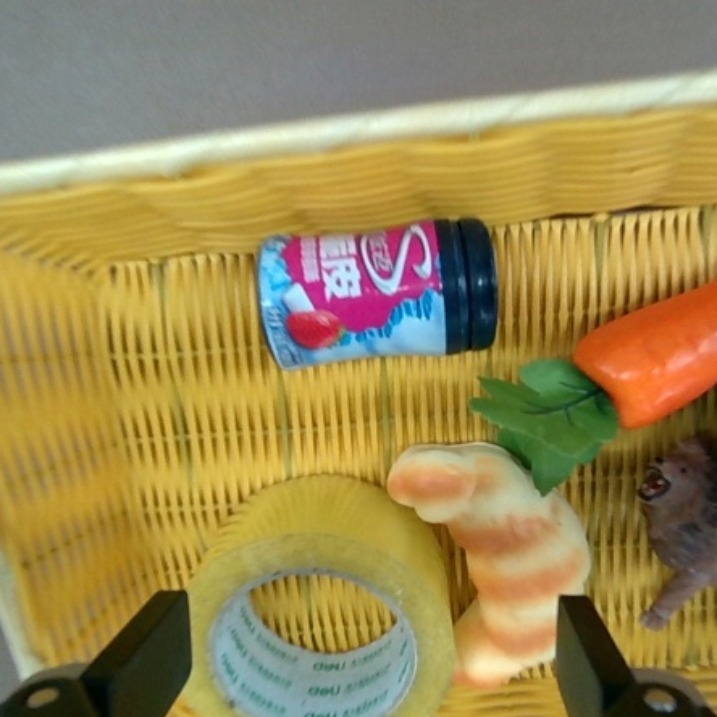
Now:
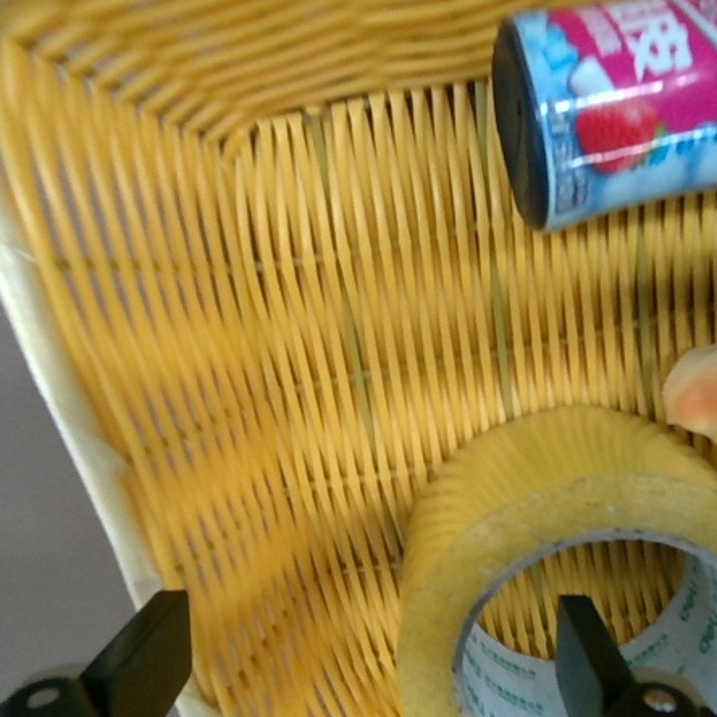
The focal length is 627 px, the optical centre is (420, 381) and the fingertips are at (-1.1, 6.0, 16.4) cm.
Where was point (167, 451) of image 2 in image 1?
[27, 484]
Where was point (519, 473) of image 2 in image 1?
[267, 522]
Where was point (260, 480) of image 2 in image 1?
[104, 504]
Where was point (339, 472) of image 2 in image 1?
[165, 502]
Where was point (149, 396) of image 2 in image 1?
[16, 446]
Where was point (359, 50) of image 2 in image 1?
[181, 235]
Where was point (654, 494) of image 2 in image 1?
[338, 549]
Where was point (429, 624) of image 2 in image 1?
[192, 617]
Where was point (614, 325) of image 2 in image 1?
[364, 421]
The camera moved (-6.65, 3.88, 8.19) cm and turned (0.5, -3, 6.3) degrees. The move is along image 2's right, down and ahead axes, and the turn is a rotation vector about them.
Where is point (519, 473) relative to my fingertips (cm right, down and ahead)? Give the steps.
Same point in image 1: (267, 522)
Lens distortion: small
Corrected for the turn = (267, 522) rotated by (-0.5, 3, -6.3) degrees = (317, 540)
Shift in x = 317 - 519 = -202 px
Pixels from centre = 317 - 420 = -103 px
Depth = (focal length * move right - pixels from centre * move ahead) / shift = (627 * (-6.65) - (-103) * 8.19) / (-202) = (-4169.55 - (-843.57)) / (-202) = -3325.98 / (-202) = 16.5 cm
Right of the camera = (x - centre x) * depth / focal length = (519 - 420) * 16.5 / 627 = 2.6 cm
Down from the camera = (y - centre y) * depth / focal length = (473 - 381) * 16.5 / 627 = 2.4 cm
From the fingertips = (right, down, depth) - fingertips = (2.6, 2.4, 16.5) - (-1.1, 6.0, 16.4) = (3.7, -3.6, 0.1) cm
Between the fingers? no
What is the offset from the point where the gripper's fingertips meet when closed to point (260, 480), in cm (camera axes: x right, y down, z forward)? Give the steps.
Same point in image 1: (104, 504)
Lens distortion: small
Corrected for the turn = (104, 504) rotated by (-0.5, 3, -6.3) degrees = (159, 538)
Shift in x = 159 - 260 = -101 px
Pixels from centre = 159 - 420 = -261 px
Depth = (focal length * move right - pixels from centre * move ahead) / shift = (627 * (-6.65) - (-261) * 8.19) / (-101) = (-4169.55 - (-2137.59)) / (-101) = -2031.96 / (-101) = 20.1 cm
Right of the camera = (x - centre x) * depth / focal length = (260 - 420) * 20.1 / 627 = -5.1 cm
Down from the camera = (y - centre y) * depth / focal length = (480 - 381) * 20.1 / 627 = 3.2 cm
From the fingertips = (right, down, depth) - fingertips = (-5.1, 3.2, 20.1) - (-1.1, 6.0, 16.4) = (-4.0, -2.8, 3.7) cm
Between the fingers? no
